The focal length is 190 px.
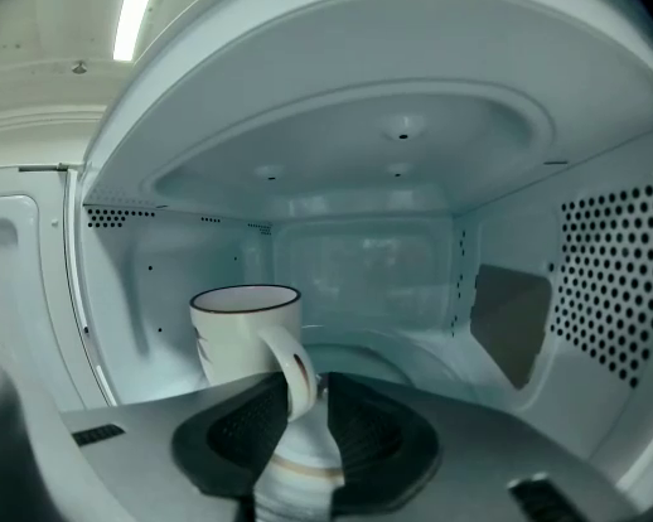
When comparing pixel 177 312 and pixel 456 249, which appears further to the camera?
pixel 456 249

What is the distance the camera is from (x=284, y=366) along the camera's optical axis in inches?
3.56

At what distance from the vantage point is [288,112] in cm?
5.5

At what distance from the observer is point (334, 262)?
287 mm

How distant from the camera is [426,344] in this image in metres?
0.227

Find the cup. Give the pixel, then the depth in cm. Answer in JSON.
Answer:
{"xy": [241, 332], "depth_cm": 8.6}

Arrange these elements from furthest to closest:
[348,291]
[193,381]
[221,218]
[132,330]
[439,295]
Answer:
[348,291] > [439,295] > [221,218] > [193,381] > [132,330]

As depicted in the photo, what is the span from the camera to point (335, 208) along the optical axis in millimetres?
241

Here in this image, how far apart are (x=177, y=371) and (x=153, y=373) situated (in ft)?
0.093

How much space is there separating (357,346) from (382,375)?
64 millimetres

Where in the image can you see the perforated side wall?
(615,275)

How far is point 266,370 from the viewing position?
9.8cm

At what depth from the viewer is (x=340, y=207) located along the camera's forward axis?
0.236 m

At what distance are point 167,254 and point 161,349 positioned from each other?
9.5 centimetres

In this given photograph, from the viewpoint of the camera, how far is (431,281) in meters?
0.242

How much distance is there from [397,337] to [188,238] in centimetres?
29.5

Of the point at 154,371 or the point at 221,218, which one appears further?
the point at 221,218

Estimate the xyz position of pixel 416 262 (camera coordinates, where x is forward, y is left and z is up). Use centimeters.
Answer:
(24.9, -12.2, -0.1)

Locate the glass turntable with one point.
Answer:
(414, 361)

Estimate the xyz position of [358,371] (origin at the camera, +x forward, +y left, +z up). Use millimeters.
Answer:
(181, -36, -116)
